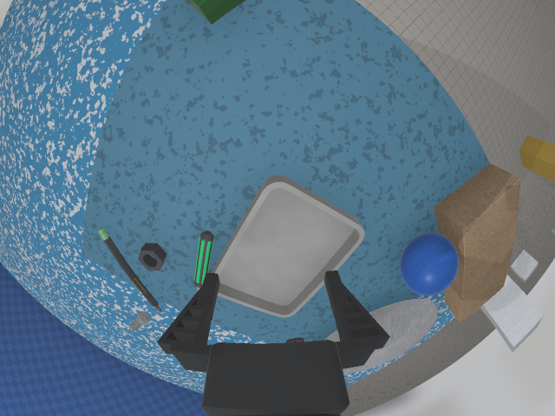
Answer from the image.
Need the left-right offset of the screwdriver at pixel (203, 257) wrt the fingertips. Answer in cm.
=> Left by 6.4cm
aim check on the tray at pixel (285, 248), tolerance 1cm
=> Nope
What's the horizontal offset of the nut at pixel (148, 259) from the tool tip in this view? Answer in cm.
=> Left by 13.0cm
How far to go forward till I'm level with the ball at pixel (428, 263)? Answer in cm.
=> About 1.8cm
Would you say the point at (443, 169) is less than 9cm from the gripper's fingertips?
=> Nope
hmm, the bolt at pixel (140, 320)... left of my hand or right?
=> Left
